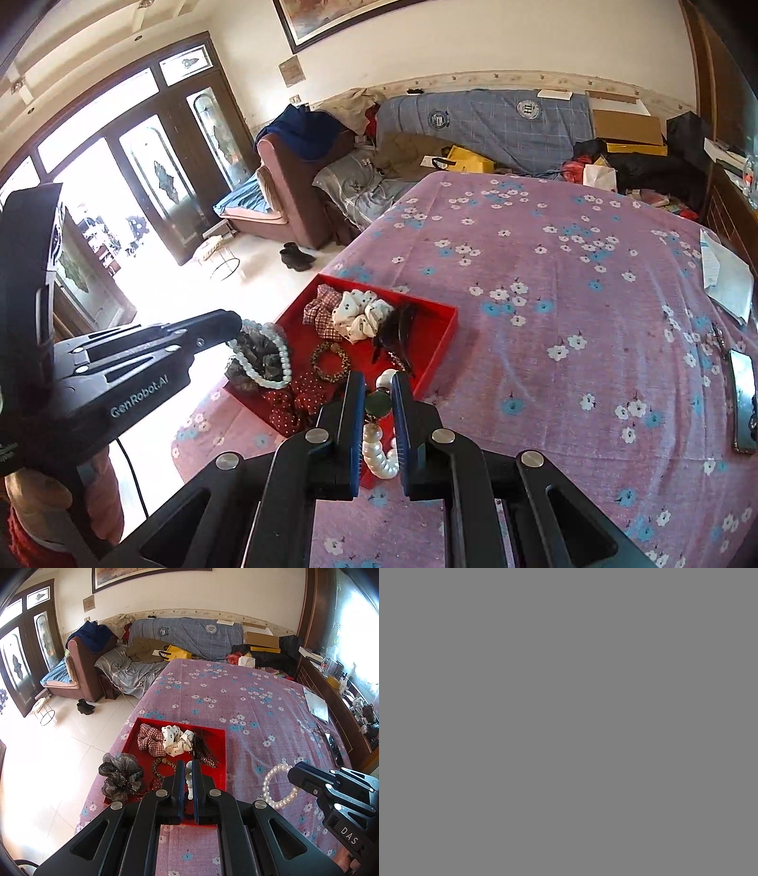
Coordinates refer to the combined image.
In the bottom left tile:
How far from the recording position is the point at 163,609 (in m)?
1.479

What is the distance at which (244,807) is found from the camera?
0.071 meters

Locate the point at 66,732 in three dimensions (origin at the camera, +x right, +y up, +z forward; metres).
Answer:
(-1.508, -0.082, 1.322)

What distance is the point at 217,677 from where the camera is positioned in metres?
0.609

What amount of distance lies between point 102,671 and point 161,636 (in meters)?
0.821

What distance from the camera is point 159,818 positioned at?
0.219 feet

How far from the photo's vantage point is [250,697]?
1.739 ft

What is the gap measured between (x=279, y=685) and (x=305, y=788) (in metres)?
0.667

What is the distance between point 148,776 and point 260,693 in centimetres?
52.6

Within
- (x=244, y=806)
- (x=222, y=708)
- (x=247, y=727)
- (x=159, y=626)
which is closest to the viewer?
(x=244, y=806)

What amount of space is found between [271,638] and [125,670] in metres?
1.510

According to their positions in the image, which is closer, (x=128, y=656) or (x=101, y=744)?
(x=101, y=744)

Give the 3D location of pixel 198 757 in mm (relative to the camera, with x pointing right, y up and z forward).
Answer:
(23, -70, 323)

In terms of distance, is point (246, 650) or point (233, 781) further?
point (246, 650)

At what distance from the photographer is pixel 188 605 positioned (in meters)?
1.389

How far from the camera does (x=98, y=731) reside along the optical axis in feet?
4.468

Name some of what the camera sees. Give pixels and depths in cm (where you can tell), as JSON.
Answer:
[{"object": "scrunchies", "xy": [166, 739], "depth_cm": 31.5}, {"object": "floral bedspread", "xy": [249, 710], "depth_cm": 47.6}, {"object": "sofa", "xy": [189, 632], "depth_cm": 143.0}, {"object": "red tray", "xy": [220, 757]}, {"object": "pearl bracelet", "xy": [276, 788]}]

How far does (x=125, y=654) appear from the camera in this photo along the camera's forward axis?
150.4cm
